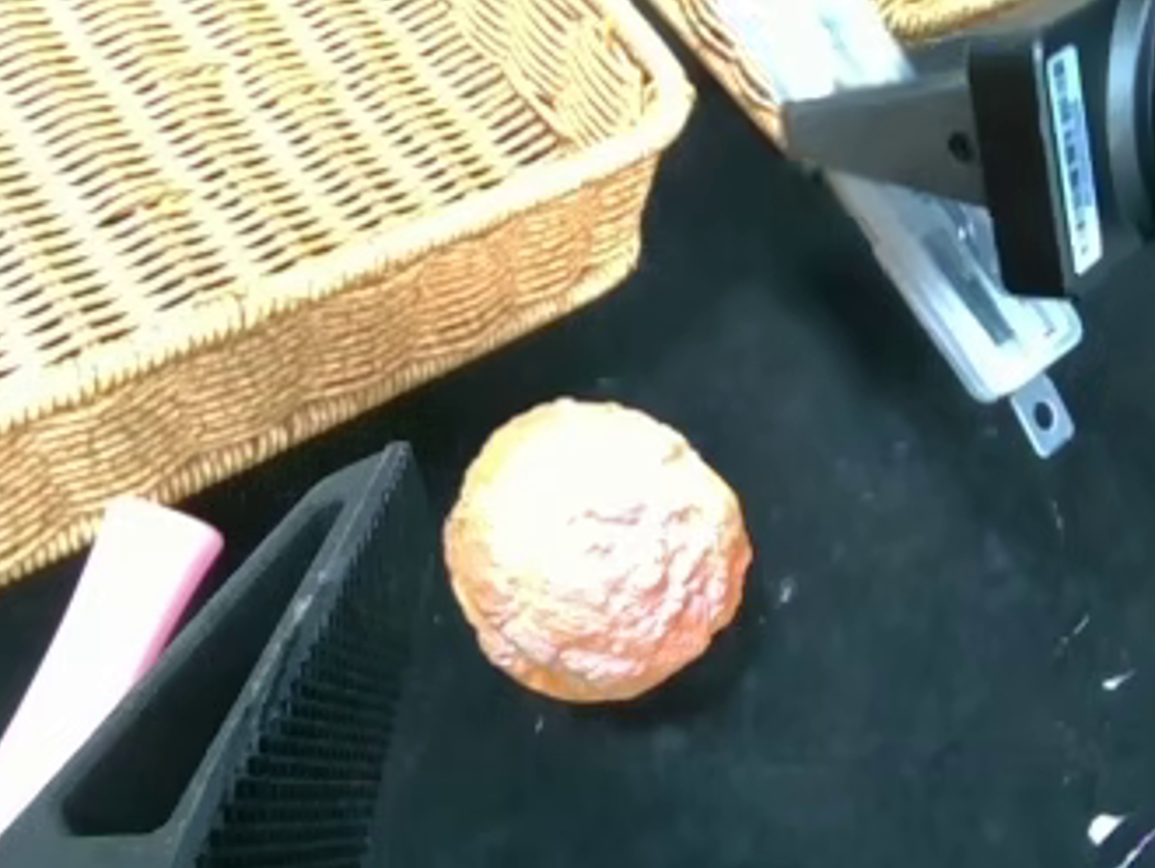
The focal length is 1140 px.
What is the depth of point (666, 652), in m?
0.27
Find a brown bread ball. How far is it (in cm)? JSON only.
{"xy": [600, 544], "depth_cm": 25.7}
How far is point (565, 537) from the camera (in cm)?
25.7
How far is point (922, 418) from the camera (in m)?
0.36
